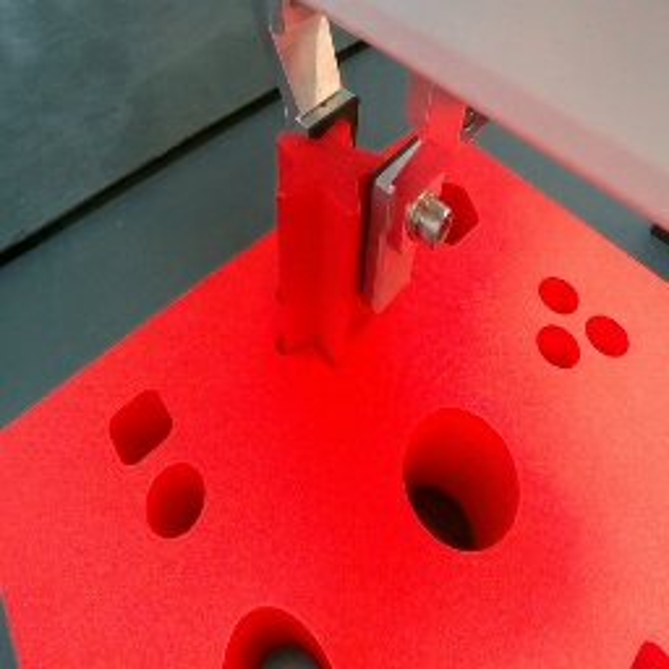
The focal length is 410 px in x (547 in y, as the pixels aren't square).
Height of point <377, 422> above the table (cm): 5
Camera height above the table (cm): 17
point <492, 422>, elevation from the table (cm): 5
